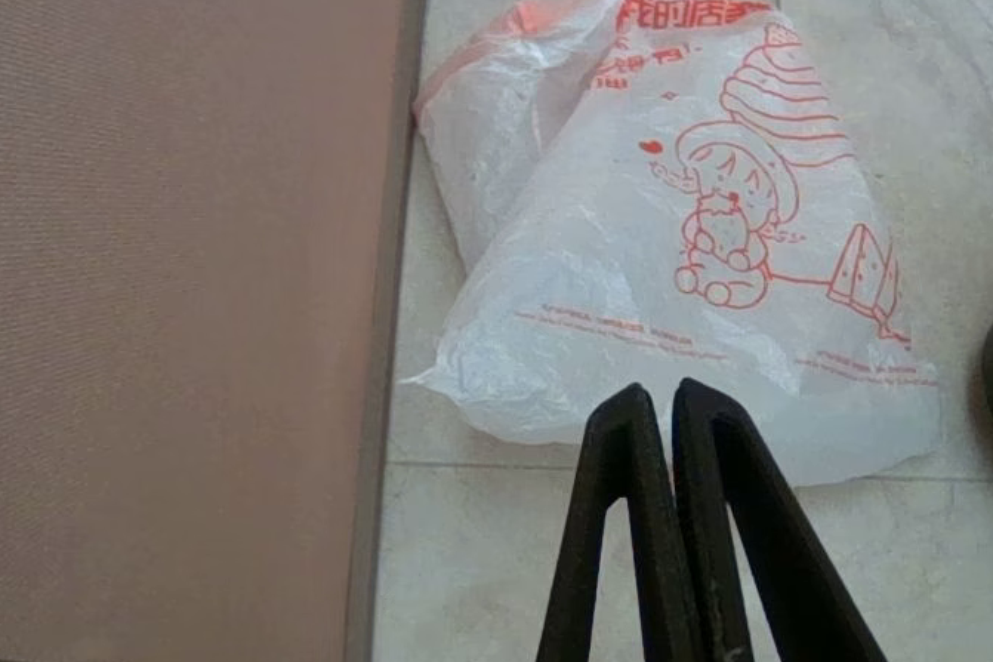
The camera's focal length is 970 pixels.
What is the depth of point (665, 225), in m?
0.619
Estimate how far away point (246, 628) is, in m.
0.430
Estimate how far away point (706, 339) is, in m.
0.604
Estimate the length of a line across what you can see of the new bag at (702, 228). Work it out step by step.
Physical size ≈ 31.9 cm
Edge pixels: (448, 213), (893, 240)
Size in pixels = √((893 - 448)² + (240 - 213)²) = 446 px
